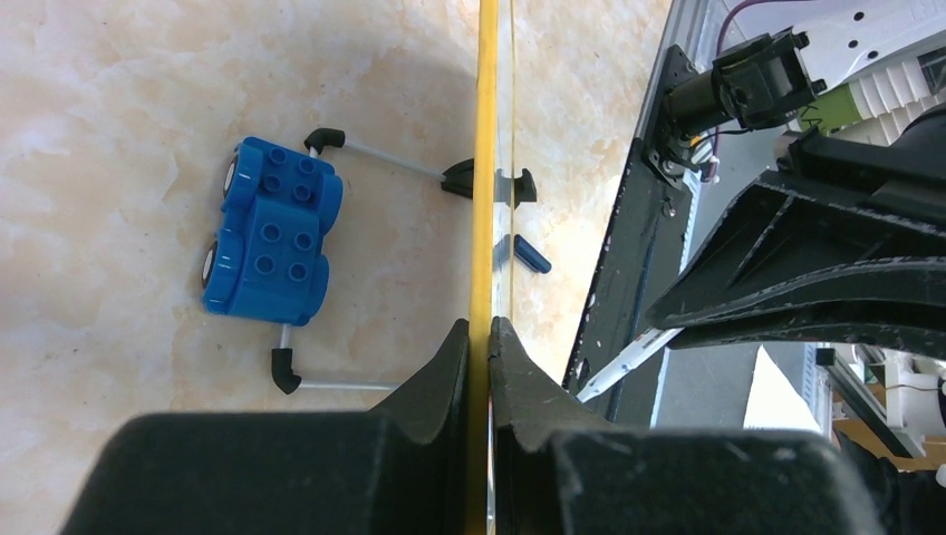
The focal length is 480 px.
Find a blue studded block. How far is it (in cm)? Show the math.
Pixel: (267, 281)
Opposite edges: (223, 223), (322, 243)
Size in the image = √((322 - 223)² + (243 - 223)²) = 101 px
Physical size ≈ 5.1 cm
Depth = focal length · physical size / size in the image = 480 · 5.1 / 101 = 24.2 cm
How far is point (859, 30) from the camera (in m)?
0.41
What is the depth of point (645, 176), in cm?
52.6
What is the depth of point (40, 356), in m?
0.20
